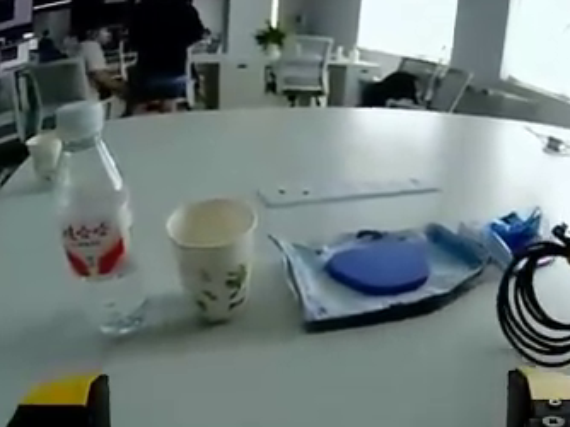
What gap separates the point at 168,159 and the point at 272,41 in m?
3.127

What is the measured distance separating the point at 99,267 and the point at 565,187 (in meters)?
0.874

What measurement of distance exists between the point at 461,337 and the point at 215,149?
534 mm

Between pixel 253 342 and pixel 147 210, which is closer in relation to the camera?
pixel 253 342

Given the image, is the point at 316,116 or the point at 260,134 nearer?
the point at 260,134

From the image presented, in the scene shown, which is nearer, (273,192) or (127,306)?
(127,306)

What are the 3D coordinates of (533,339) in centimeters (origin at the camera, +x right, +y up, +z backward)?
(21.8, -10.9, -24.8)

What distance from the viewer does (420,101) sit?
2362mm

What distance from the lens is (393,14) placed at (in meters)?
3.479

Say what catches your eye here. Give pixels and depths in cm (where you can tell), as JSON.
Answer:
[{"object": "clear water bottle", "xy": [96, 229]}, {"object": "blue packet", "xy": [511, 229], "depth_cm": 38.3}, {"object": "black cable coil", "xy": [550, 301]}, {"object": "clear bag", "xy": [454, 257]}, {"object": "paper cup", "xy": [214, 255], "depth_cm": 24.6}, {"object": "white strip", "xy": [348, 190], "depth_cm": 52.6}]

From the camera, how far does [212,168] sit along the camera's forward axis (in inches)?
22.74

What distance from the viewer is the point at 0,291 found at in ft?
0.927

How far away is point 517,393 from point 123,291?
247 mm

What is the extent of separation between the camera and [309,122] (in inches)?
34.66

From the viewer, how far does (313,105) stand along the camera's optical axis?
3327mm

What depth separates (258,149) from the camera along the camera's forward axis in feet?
2.219

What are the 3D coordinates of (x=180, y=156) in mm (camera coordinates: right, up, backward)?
(-189, 103, -625)

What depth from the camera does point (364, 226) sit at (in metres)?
0.436
